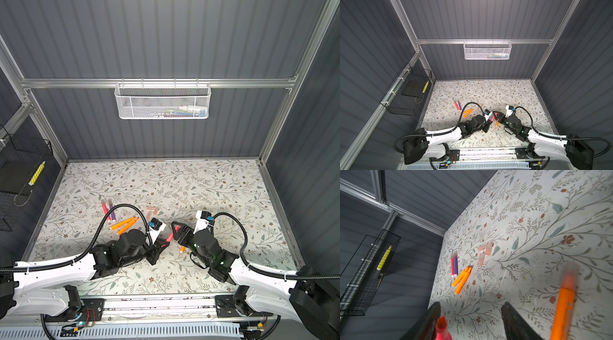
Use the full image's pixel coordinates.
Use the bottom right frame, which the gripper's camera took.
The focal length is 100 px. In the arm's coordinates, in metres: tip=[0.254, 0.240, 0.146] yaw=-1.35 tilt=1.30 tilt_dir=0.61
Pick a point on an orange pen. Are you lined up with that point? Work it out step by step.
Orange pen: pixel (564, 302)
Going straight down, the gripper lands at: (534, 314)
Error right in the image ~ 0.048 m
Error up in the image ~ 0.009 m
Image right, in the arm's axes = (cos(yaw), sin(yaw)) = (cos(-1.35), sin(-1.35)) = (0.219, -0.976)
Image up, in the arm's axes = (-sin(yaw), cos(yaw)) = (0.976, 0.219)
Move = error right * image right + error up * image up = 0.048 * (0.219, -0.976) + 0.009 * (0.976, 0.219) = (0.019, -0.045) m
New position = tip + move = (0.254, 0.240) + (0.019, -0.045) = (0.273, 0.195) m
Distance to move = sqrt(0.019**2 + (-0.045)**2) = 0.049 m
Lined up (within 0.02 m)? 0.049 >= 0.02, so no
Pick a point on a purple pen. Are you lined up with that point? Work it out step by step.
Purple pen: pixel (455, 265)
Going straight down, the gripper lands at: (534, 314)
Error right in the image ~ -0.269 m
Error up in the image ~ 0.207 m
Image right, in the arm's axes = (cos(yaw), sin(yaw)) = (cos(-1.35), sin(-1.35)) = (0.219, -0.976)
Image up, in the arm's axes = (-sin(yaw), cos(yaw)) = (0.976, 0.219)
Move = error right * image right + error up * image up = -0.269 * (0.219, -0.976) + 0.207 * (0.976, 0.219) = (0.143, 0.308) m
New position = tip + move = (0.254, 0.240) + (0.143, 0.308) = (0.397, 0.548) m
Distance to move = sqrt(0.143**2 + 0.308**2) = 0.340 m
Lined up (within 0.02 m)? 0.340 >= 0.02, so no
